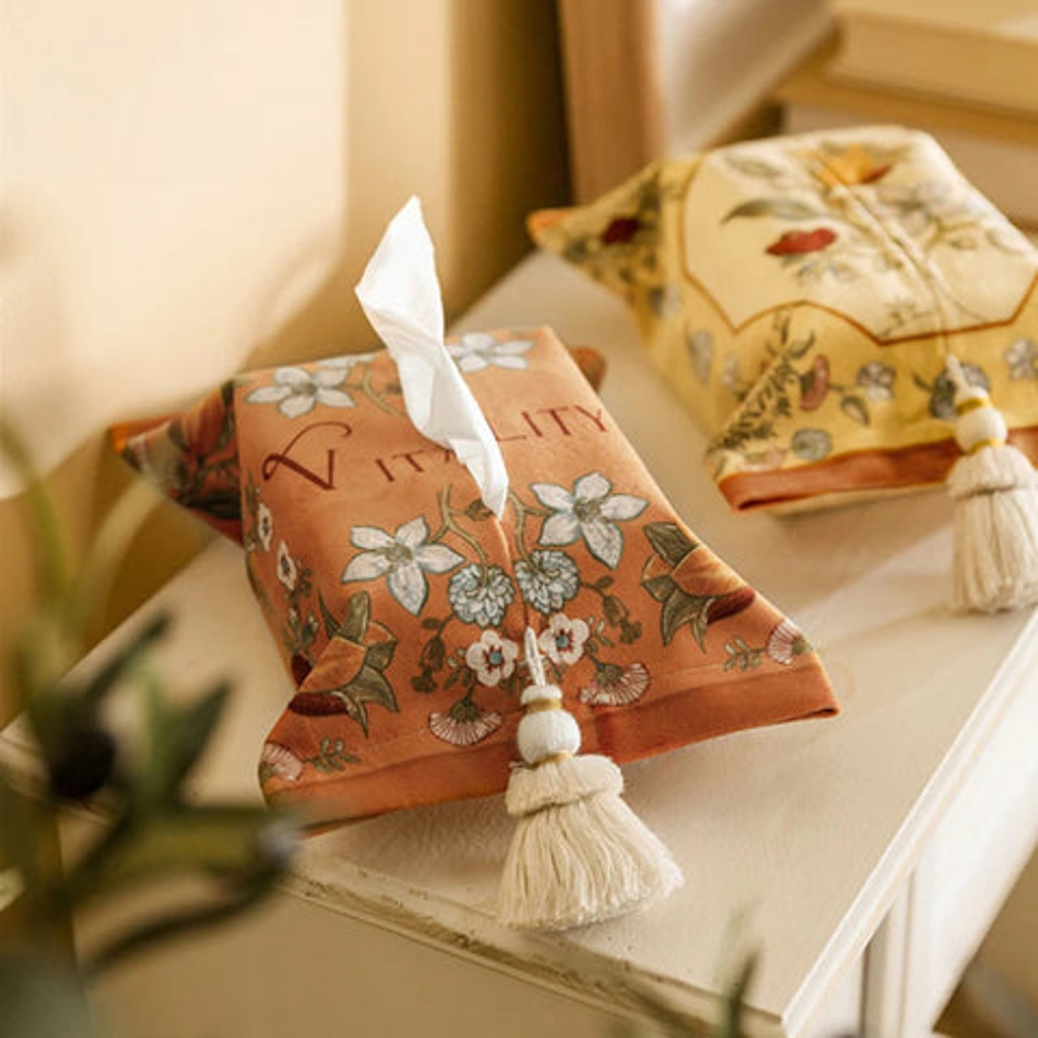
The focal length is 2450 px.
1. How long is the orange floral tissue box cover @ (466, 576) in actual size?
I make the orange floral tissue box cover @ (466, 576) about 24.7 cm.
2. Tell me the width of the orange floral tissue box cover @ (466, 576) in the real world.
Probably around 16.3 cm.
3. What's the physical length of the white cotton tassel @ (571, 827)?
Probably 9.0 cm.
